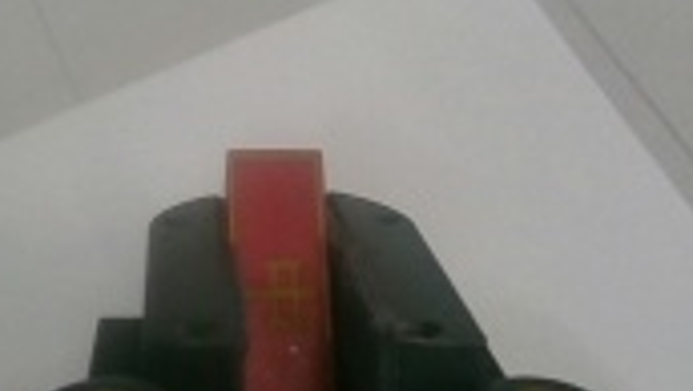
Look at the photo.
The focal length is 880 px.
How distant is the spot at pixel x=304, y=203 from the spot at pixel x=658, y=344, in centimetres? 7.3 cm.
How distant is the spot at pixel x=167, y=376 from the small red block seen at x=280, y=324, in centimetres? 1.9 cm.
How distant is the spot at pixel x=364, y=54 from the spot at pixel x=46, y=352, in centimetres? 7.9 cm.
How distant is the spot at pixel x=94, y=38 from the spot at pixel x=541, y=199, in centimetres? 8.7 cm.
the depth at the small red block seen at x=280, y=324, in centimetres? 9.2 cm.
